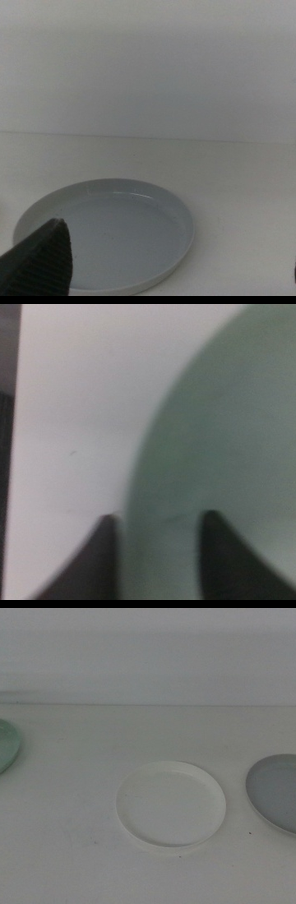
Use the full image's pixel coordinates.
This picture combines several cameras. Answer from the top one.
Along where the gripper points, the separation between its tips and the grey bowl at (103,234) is 24.6 centimetres.
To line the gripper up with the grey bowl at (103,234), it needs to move 7.2 centimetres to the left.
